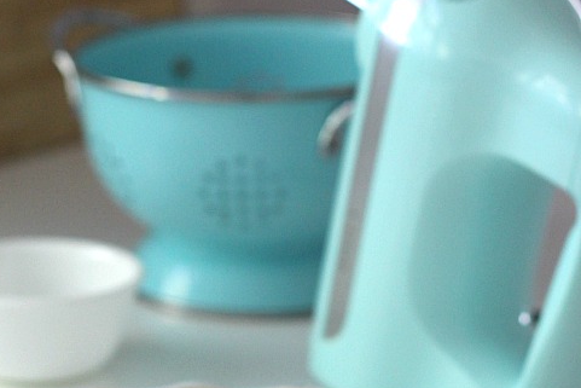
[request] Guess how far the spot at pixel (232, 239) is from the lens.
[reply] 118.3 cm
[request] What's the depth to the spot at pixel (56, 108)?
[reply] 148.9 cm
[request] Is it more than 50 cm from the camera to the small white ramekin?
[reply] yes
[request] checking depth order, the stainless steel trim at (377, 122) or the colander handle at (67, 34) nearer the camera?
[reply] the stainless steel trim
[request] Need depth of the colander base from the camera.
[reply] 120.1 cm
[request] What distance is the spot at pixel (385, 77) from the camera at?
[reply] 106.6 cm
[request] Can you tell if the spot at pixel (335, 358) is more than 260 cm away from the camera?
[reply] no
